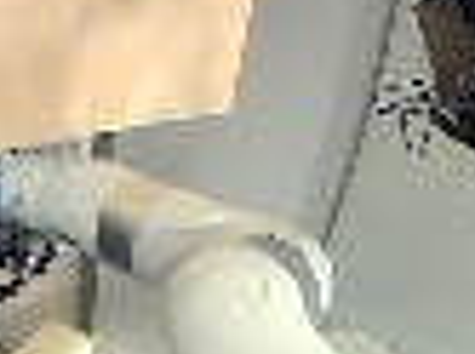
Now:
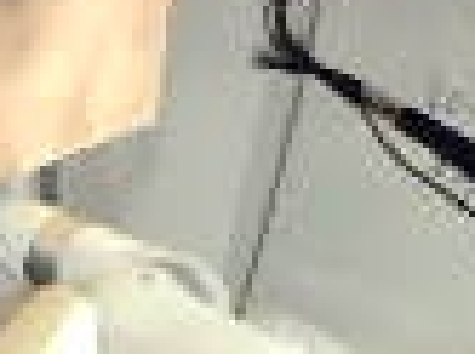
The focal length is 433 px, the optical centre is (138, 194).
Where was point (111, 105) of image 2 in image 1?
[186, 84]
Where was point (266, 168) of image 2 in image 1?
[327, 183]
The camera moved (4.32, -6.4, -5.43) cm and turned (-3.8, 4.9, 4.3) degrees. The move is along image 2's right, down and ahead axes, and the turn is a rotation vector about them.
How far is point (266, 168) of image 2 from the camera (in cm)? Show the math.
Match in image 1: (327, 183)
Lens distortion: too large to triangulate
Estimated depth ≈ 118.1 cm
